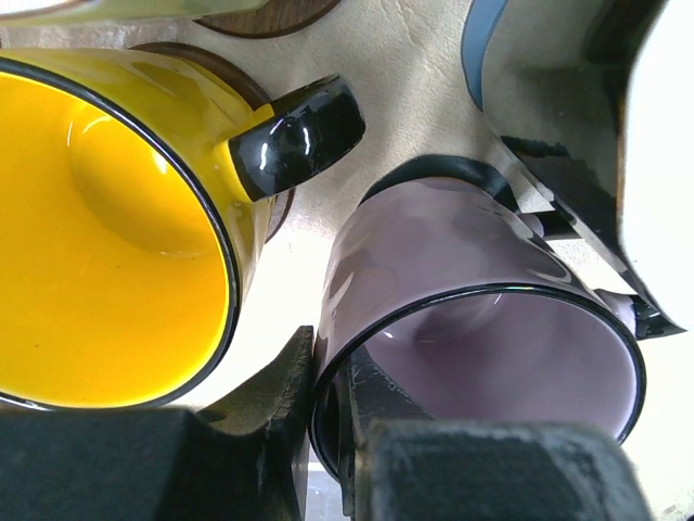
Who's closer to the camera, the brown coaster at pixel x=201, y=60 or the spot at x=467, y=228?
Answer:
The spot at x=467, y=228
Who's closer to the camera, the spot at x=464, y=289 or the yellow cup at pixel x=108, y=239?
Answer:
The spot at x=464, y=289
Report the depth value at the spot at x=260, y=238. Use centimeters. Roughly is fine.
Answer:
Approx. 12 centimeters
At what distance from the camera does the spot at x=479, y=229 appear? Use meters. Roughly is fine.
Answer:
Approx. 0.12 meters
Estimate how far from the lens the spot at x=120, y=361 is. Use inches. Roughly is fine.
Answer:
Approx. 5 inches
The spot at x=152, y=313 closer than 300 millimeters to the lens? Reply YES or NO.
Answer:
YES
